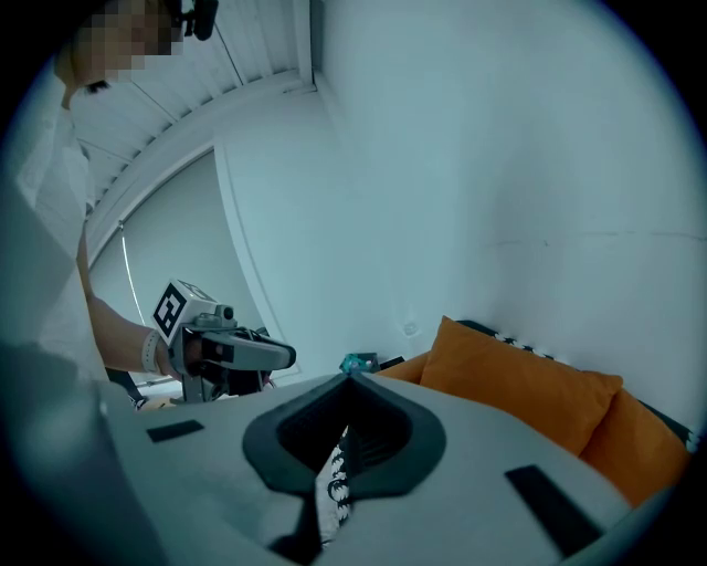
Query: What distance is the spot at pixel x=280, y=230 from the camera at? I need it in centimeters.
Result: Roughly 104.2cm.
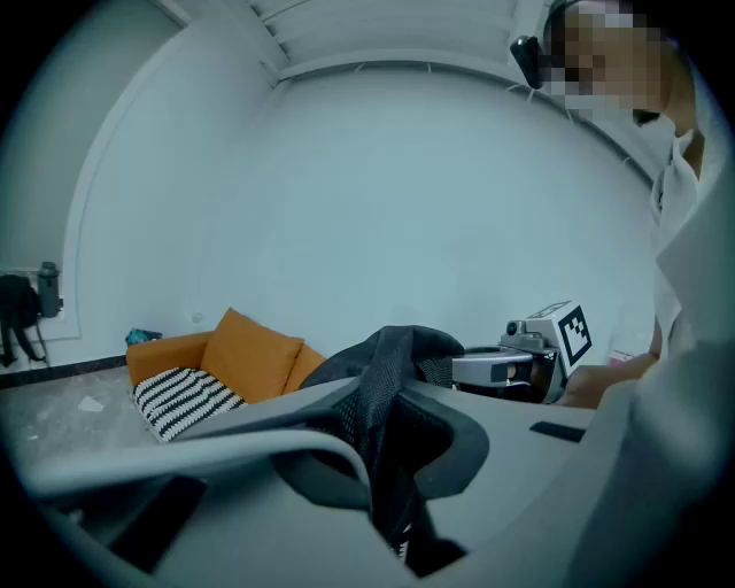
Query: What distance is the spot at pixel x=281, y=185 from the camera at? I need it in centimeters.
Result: Roughly 91.7cm.
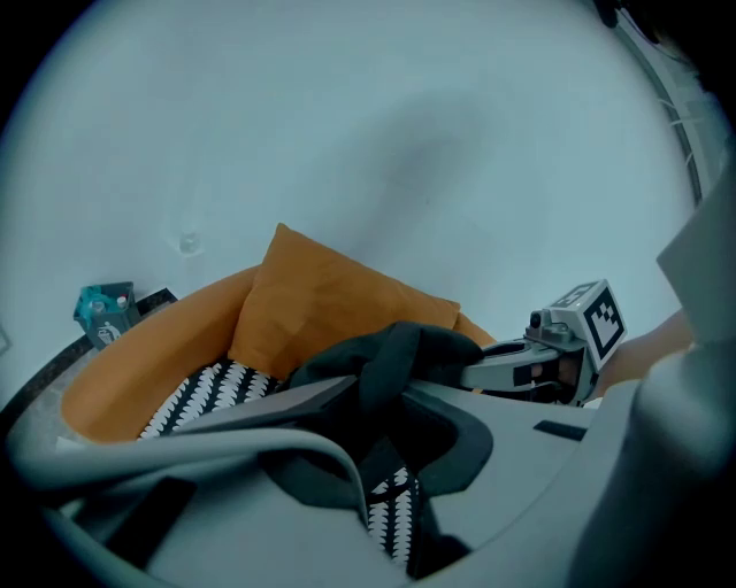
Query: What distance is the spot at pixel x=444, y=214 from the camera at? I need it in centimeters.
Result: Roughly 43.1cm.
